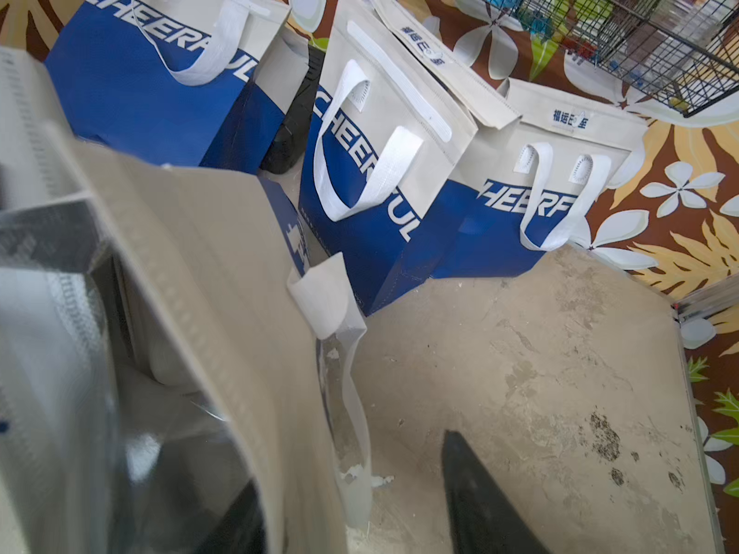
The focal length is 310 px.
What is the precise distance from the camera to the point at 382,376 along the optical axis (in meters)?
0.394

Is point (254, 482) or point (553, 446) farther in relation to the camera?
point (553, 446)

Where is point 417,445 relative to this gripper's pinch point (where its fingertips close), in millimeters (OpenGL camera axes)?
(55, -133, -269)

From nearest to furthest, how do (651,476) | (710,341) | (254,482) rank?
(254,482) → (651,476) → (710,341)

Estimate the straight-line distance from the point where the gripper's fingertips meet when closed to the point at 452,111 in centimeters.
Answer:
22.1

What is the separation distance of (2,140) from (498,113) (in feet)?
0.838

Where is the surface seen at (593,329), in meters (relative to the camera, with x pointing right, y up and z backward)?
(0.381, -0.083, -0.530)

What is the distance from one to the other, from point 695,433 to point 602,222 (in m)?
0.355

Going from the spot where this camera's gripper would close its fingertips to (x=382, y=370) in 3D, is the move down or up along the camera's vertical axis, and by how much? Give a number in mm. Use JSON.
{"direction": "down", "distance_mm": 61}

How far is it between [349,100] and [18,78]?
0.258 m

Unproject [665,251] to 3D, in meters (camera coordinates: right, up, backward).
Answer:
(0.574, 0.046, -0.602)

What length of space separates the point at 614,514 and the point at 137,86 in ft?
2.355

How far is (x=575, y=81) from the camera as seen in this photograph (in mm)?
485

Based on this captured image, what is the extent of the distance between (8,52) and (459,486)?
6.70 inches

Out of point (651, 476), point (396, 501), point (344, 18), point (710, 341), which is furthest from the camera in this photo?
point (710, 341)

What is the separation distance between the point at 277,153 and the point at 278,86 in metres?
0.084

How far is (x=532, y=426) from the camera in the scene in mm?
414

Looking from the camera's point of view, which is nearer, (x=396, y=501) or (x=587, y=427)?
(x=396, y=501)

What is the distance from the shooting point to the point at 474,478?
0.075 m

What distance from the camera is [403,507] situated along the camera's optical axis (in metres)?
0.330

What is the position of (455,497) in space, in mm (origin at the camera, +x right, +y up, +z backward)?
(23, -54, -82)

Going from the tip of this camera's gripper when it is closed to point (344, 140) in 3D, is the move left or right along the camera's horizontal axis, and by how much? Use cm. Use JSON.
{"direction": "left", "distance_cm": 2.8}

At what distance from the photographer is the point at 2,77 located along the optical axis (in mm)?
90

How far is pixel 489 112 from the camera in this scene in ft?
0.750

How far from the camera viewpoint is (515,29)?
1.550 feet

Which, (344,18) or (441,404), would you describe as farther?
(441,404)

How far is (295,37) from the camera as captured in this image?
0.417 metres
